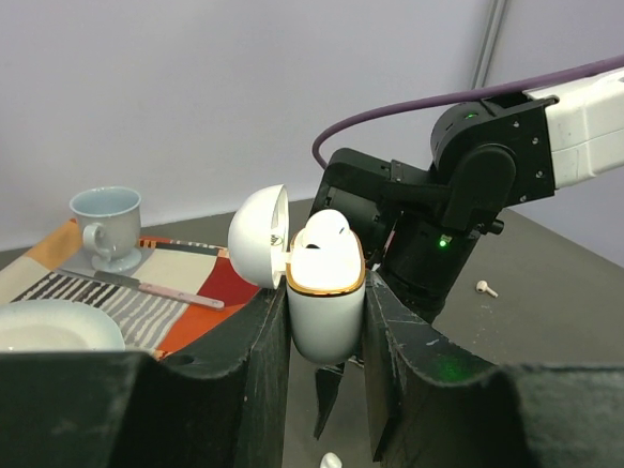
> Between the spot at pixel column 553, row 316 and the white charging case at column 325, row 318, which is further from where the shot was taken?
the spot at pixel column 553, row 316
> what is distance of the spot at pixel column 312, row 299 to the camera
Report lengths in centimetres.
11.0 cm
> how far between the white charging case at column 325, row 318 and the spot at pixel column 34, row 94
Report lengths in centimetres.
62.0 cm
